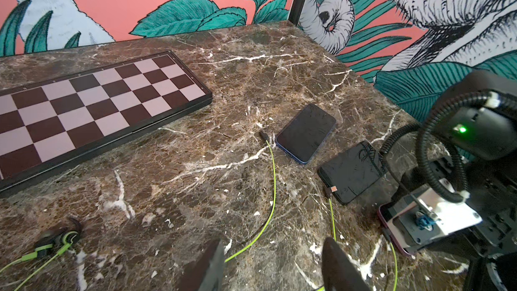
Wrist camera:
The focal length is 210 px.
Query: Is the loose dark plug at pixel (x=263, y=135) on the left or right of the gripper as seen in the photo? Answer in JSON.
Result: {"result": "left"}
Query: How far forward is the black-cased smartphone at pixel (x=353, y=172), measured from the fingertips along where the gripper points (cm)? Answer in JSON.
Result: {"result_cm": 24.5}
Query: Do I correct left or right to get aligned with the black-cased smartphone at pixel (x=353, y=172)? Answer in JSON.
Result: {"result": "right"}
Query: does the pale-tipped plug at pixel (x=332, y=189) fall within 60 cm of gripper tips
Answer in JSON.
Result: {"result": true}
Query: Operator question: is the blue-rimmed black smartphone at pixel (x=305, y=132) on the right of the gripper? Answer in JSON.
Result: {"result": true}
Query: What's the approach-axis offset to the blue-rimmed black smartphone at pixel (x=305, y=132) from the fingertips (cm)? Answer in JSON.
Result: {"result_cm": 30.3}
